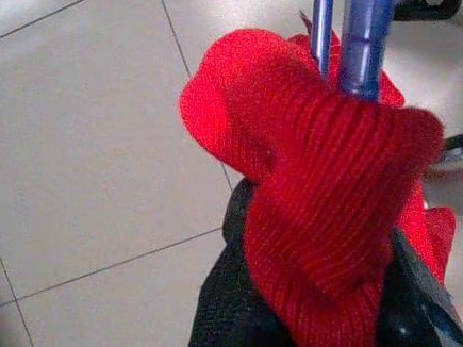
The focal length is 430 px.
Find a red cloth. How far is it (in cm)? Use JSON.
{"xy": [334, 160], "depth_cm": 5.3}
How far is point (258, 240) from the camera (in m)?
0.06
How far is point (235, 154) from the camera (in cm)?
8.2
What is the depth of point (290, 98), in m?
0.06
